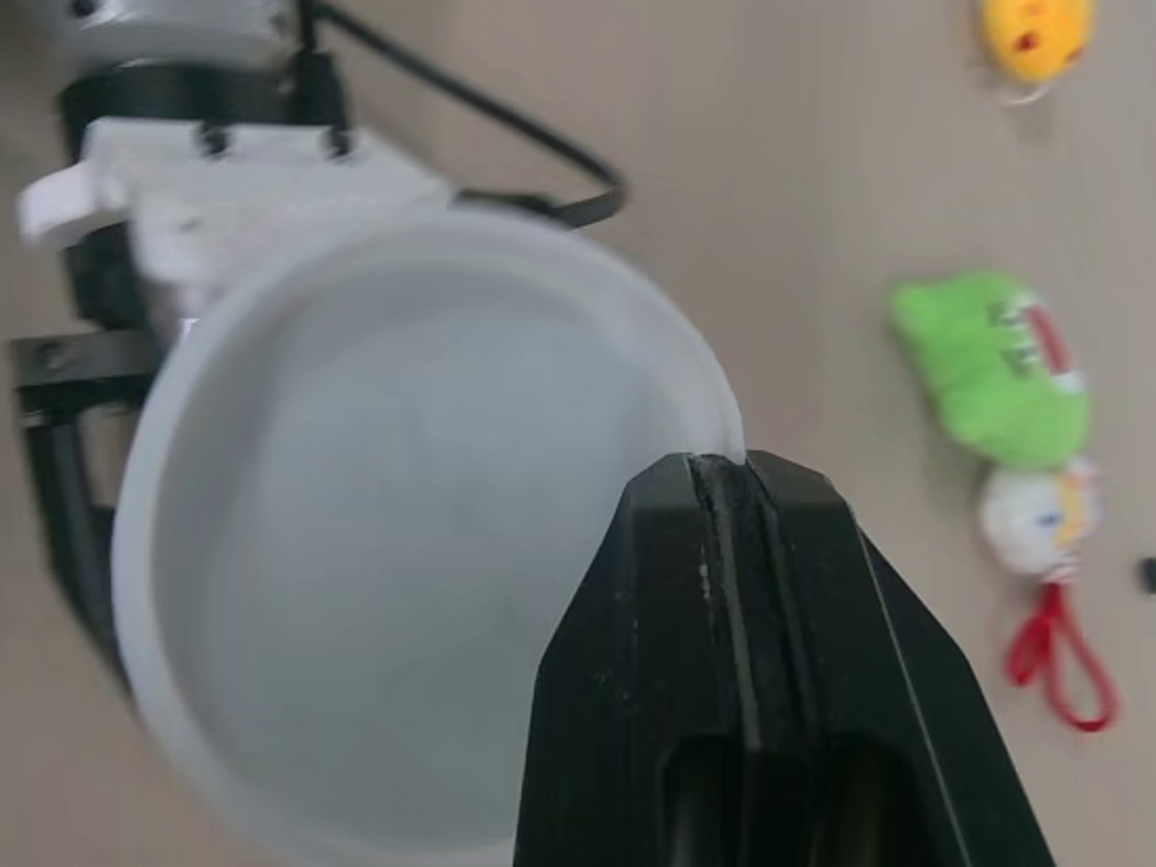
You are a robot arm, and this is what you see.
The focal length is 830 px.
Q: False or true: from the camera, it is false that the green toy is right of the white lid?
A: false
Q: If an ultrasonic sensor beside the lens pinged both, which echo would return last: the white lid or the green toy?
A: the green toy
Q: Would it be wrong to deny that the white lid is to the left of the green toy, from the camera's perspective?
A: yes
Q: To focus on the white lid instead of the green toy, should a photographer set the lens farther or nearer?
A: nearer
